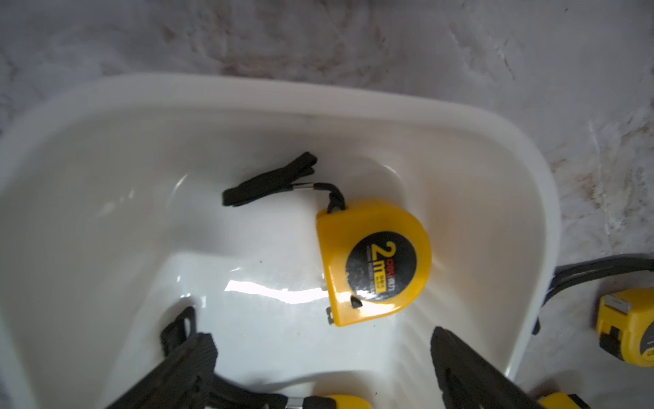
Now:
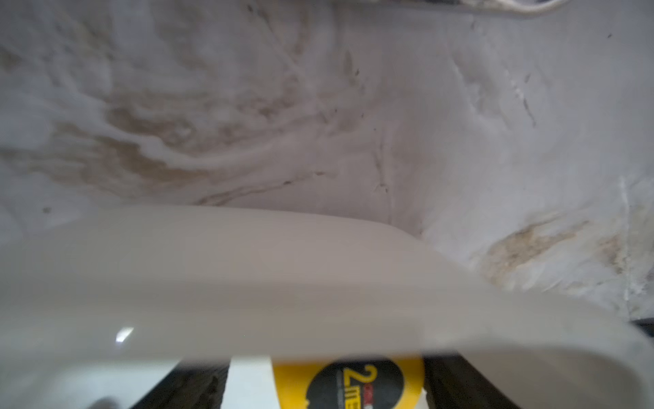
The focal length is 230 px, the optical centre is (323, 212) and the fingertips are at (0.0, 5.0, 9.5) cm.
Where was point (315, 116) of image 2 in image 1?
[354, 72]
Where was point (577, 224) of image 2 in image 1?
[556, 161]
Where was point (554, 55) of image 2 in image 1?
[525, 25]
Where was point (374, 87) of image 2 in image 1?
[395, 50]
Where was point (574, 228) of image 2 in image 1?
[553, 165]
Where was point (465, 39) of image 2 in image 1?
[458, 14]
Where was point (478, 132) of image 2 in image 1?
[471, 83]
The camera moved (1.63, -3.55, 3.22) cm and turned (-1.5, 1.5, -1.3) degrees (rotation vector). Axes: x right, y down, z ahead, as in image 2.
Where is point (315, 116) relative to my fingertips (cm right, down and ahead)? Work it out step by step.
Same point in image 1: (354, 72)
Lens distortion: small, but non-square pixels can throw off triangulation
Depth ≈ 7.6 cm
Right of the camera ≈ -0.3 cm
Down from the camera ≈ -3.0 cm
From the fingertips = (right, down, depth) - fingertips = (-0.3, -3.0, 7.6) - (0.0, 5.0, 9.5) = (-0.3, -8.0, -1.9) cm
Is that point where the fingertips would close? no
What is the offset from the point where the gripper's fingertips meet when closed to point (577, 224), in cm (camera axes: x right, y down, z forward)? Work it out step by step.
Same point in image 1: (556, 161)
Lens distortion: small, but non-square pixels can throw off triangulation
Depth ≈ 11.2 cm
Right of the camera ≈ 12.5 cm
Down from the camera ≈ 0.5 cm
From the fingertips = (right, down, depth) - fingertips = (12.5, 0.5, 11.2) - (0.0, 5.0, 9.5) = (12.5, -4.5, 1.7) cm
Is that point where the fingertips would close? no
